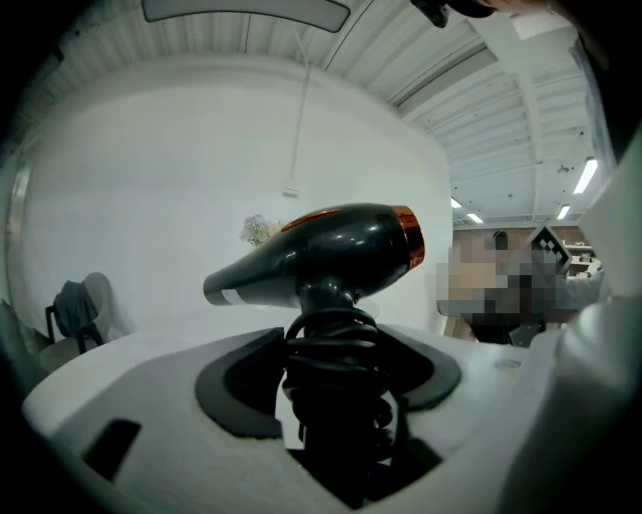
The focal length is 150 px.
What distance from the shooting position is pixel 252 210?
723 mm

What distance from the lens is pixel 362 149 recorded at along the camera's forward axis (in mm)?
967

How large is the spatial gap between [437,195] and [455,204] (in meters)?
1.884

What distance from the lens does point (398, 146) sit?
1.123 meters

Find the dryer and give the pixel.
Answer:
(331, 252)

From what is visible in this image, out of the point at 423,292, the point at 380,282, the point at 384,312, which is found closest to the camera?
the point at 380,282

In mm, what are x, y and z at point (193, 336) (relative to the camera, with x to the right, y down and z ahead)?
(-703, 440, 611)

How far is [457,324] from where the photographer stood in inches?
48.56

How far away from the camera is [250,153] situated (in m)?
0.691

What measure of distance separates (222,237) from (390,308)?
1260 mm

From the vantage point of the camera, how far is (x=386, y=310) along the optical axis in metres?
1.111

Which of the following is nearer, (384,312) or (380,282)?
(380,282)

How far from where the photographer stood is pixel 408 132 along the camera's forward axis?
1195 mm

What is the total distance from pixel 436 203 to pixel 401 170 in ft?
2.039

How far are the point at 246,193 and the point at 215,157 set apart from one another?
0.279m

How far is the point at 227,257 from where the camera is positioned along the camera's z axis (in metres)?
0.687

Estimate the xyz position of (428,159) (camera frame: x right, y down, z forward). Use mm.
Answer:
(1189, -1087, 1325)

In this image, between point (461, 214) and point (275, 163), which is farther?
point (461, 214)
